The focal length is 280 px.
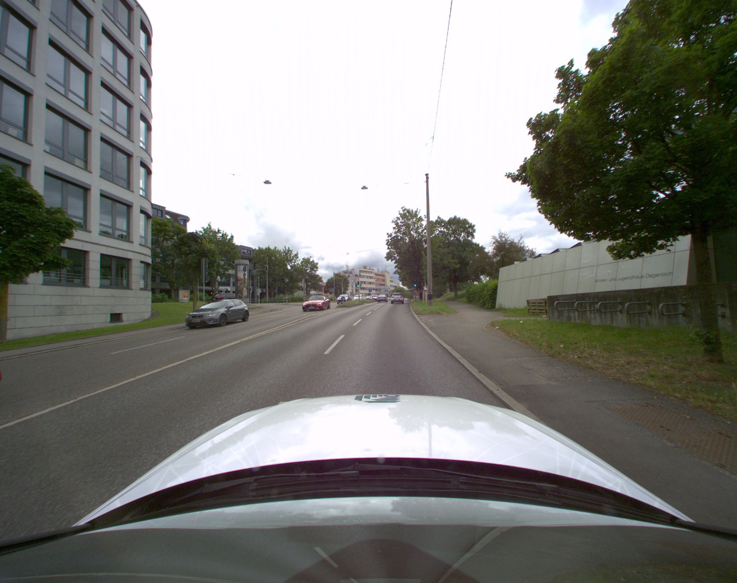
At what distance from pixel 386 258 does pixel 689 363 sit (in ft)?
94.7

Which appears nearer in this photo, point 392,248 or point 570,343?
point 570,343

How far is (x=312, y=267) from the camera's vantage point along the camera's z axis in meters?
77.5

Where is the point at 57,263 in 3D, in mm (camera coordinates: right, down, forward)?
(-13201, -1072, 11492)

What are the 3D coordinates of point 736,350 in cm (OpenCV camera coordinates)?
(672, 111, 511)

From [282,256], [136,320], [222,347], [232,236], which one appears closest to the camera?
[222,347]

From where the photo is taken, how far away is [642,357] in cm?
511

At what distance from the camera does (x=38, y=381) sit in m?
4.40

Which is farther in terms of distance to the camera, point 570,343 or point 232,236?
point 232,236

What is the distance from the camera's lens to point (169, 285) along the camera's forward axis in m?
42.9

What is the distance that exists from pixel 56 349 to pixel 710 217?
10.8 meters

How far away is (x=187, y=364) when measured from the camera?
591 cm

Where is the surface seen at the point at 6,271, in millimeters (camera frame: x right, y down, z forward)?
(-12993, -655, 9770)

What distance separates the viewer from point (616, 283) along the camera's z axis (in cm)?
1085

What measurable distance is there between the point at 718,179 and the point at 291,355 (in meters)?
8.13

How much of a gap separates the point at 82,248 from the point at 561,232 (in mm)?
22244

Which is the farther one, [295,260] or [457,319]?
[295,260]

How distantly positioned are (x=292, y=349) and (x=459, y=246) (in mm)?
37183

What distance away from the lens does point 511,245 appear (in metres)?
26.4

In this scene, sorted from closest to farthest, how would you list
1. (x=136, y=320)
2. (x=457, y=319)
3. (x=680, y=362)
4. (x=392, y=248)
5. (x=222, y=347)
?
1. (x=680, y=362)
2. (x=222, y=347)
3. (x=457, y=319)
4. (x=136, y=320)
5. (x=392, y=248)

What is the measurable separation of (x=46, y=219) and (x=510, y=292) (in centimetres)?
2410

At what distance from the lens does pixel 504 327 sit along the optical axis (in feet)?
32.6

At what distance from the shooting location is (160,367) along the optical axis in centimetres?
572
